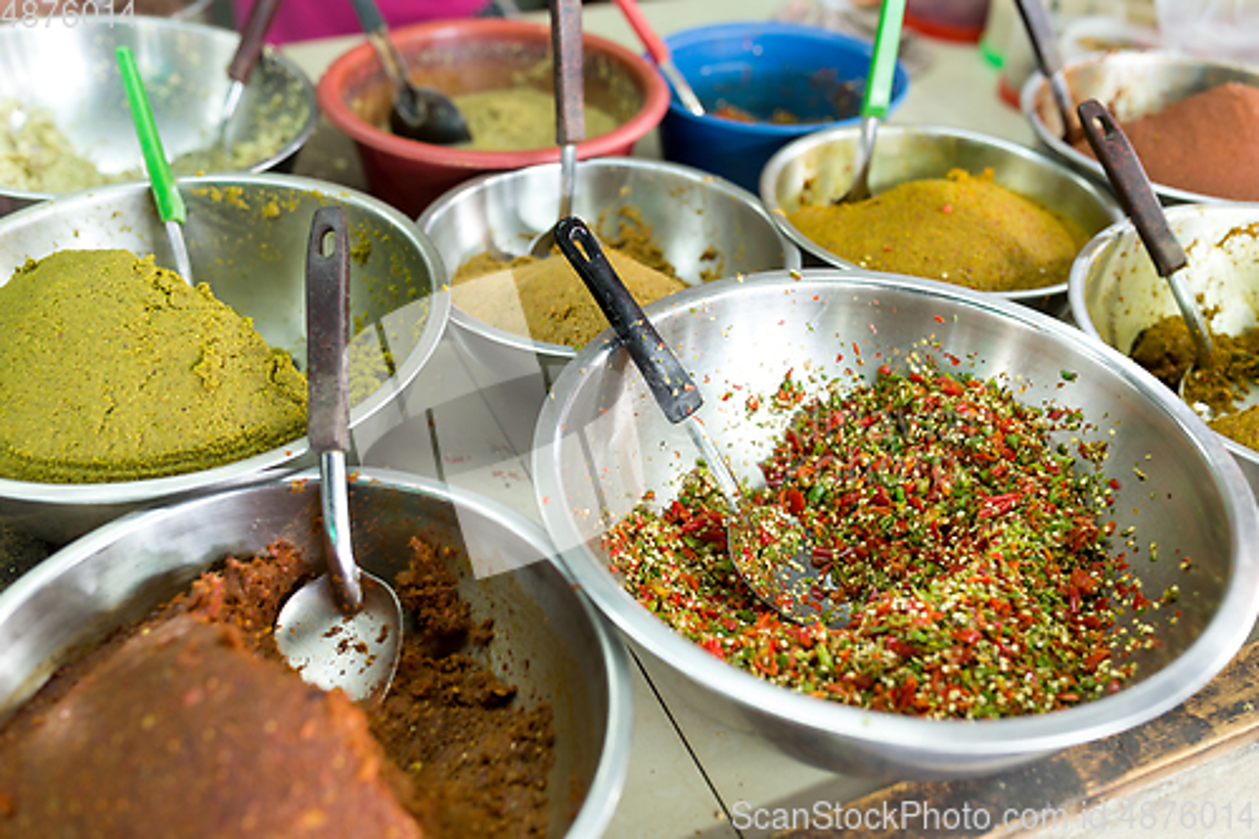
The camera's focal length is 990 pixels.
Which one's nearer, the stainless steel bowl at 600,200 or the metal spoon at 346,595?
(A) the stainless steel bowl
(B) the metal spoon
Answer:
B
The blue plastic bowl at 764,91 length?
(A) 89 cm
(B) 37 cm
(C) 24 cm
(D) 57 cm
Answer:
C
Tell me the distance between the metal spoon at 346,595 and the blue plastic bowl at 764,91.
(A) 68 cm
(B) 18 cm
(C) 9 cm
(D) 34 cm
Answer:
A
